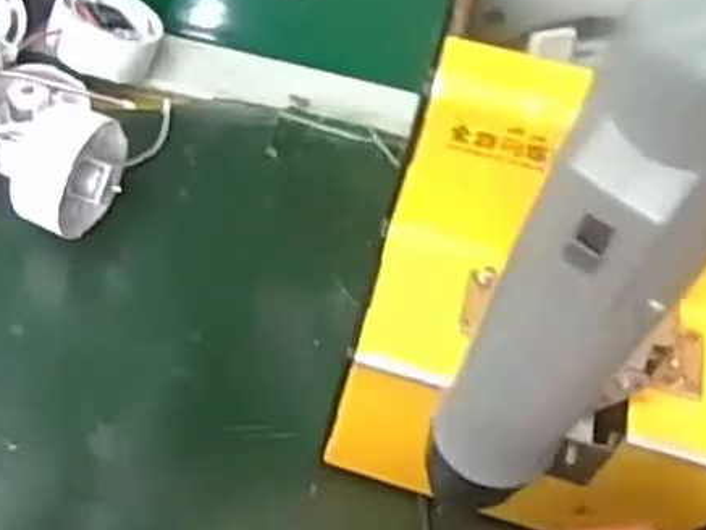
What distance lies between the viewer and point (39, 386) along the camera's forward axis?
363 millimetres

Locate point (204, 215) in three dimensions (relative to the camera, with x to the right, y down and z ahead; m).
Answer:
(-0.068, -0.022, 0.427)

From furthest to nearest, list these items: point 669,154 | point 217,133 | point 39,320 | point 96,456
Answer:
point 217,133
point 39,320
point 96,456
point 669,154

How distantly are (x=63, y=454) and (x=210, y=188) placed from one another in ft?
0.491

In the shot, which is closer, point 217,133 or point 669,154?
point 669,154

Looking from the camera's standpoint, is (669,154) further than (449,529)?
No

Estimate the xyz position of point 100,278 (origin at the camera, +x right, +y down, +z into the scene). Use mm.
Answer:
(-110, 6, 400)

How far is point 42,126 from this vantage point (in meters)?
0.382

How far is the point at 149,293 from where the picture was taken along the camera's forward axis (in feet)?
1.300

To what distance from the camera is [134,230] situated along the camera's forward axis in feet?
1.373

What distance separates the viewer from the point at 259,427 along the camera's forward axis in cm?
36.4

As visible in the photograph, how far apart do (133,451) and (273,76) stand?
0.754 ft

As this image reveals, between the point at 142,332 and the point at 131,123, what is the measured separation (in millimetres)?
115

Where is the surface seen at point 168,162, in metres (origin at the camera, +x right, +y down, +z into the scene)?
(-0.089, -0.049, 0.448)

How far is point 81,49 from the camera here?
44.9 cm

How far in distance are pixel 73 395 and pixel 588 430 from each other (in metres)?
0.187

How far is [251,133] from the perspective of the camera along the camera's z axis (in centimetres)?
46.0

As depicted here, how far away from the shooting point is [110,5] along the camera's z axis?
0.471 metres

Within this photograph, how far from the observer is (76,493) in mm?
335

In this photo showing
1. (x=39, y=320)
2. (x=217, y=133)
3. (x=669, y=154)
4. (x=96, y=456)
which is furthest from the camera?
(x=217, y=133)

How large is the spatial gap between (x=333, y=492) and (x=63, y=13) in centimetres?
26.2
